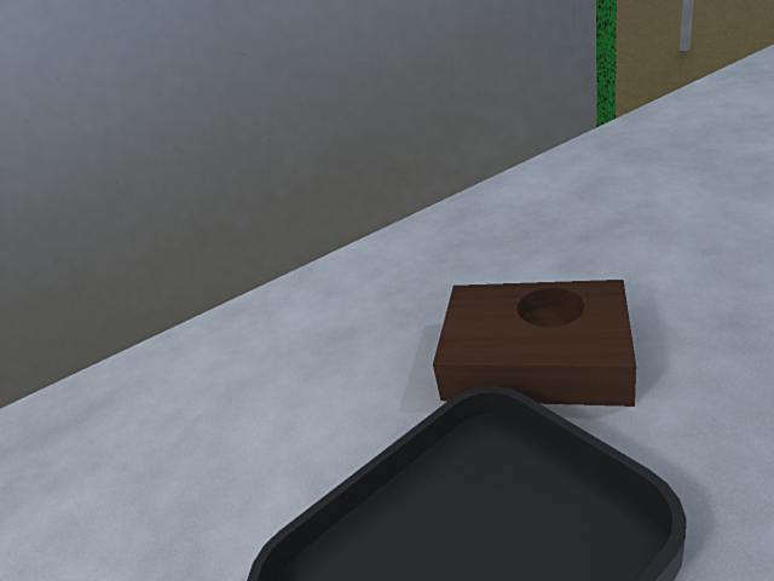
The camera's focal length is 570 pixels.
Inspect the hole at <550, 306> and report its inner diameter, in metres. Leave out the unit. 0.03
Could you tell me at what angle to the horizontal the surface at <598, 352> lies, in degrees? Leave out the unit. 0
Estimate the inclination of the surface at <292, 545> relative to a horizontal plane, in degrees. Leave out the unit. 90
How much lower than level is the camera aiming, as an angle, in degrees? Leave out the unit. 33
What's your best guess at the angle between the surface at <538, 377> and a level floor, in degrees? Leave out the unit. 90
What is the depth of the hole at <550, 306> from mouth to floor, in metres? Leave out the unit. 0.01
